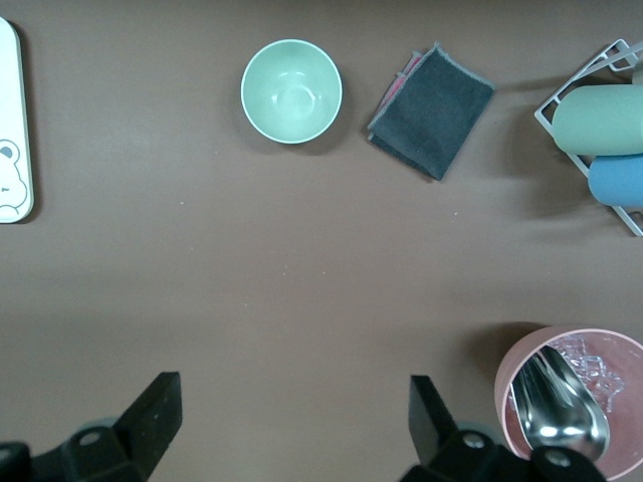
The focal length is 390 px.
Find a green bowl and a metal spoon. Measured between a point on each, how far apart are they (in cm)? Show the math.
Green bowl: pixel (291, 84), depth ~ 49.8 cm
Metal spoon: pixel (559, 412), depth ~ 48.5 cm
Offset in the image plane ~ 53.7 cm
Depth offset = 49.8 - 48.5 = 1.3 cm
Distance = sqrt(offset in the image plane**2 + depth offset**2) = sqrt(53.7**2 + 1.3**2) = 53.7 cm
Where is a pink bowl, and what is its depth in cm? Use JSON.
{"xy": [621, 353], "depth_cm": 49.4}
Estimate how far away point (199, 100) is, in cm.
51.5
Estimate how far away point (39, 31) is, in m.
0.508
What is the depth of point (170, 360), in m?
0.558
